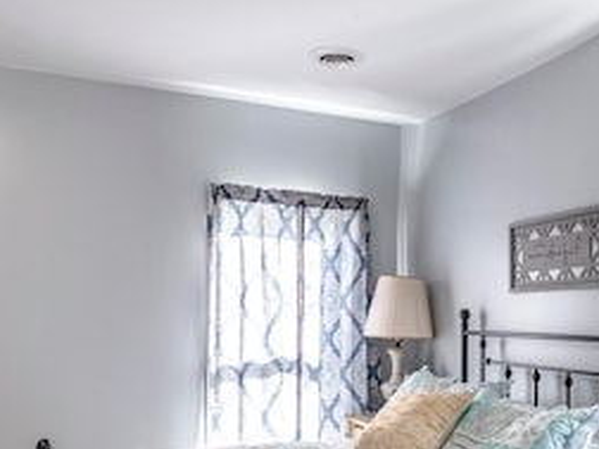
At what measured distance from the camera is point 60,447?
11.4 feet

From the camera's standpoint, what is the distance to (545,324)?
10.1 ft

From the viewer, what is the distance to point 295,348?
3.91 metres

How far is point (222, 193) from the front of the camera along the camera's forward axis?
387 centimetres

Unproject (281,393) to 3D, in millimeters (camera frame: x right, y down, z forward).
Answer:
(-99, 1034, 3874)

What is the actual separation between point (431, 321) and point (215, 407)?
140cm

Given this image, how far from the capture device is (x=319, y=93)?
3.90 meters

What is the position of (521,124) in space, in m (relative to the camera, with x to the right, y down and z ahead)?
(1.16, -0.50, 3.40)

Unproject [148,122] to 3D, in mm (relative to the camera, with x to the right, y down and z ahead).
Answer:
(-844, -558, 3862)

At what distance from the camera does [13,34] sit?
3205 mm

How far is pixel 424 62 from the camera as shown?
3.35m

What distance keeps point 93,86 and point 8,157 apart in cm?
60

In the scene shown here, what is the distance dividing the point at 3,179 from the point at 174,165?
0.89m

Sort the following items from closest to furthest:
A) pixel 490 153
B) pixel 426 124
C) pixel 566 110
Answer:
1. pixel 566 110
2. pixel 490 153
3. pixel 426 124

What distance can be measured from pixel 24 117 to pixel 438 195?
239 centimetres

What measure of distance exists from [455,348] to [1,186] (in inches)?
105

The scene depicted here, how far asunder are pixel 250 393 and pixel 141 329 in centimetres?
73

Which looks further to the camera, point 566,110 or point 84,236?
point 84,236

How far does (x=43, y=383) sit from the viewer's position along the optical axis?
11.5 feet

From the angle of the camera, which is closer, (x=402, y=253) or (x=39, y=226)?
(x=39, y=226)

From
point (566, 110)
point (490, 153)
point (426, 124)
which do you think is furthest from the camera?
point (426, 124)

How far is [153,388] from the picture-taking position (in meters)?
3.68

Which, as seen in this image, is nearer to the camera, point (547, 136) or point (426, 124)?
point (547, 136)
